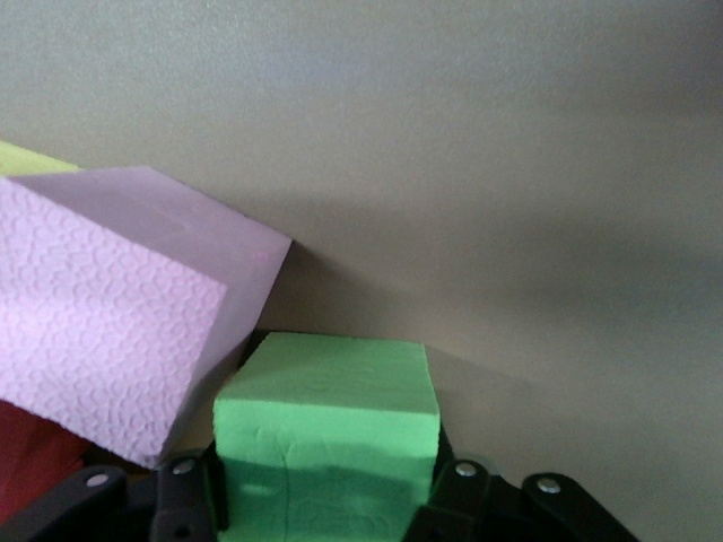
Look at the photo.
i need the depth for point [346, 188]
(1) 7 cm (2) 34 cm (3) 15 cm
(3) 15 cm
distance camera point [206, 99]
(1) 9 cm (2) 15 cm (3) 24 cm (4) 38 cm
(2) 15 cm
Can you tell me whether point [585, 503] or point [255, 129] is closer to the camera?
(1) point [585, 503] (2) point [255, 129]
(1) point [585, 503]
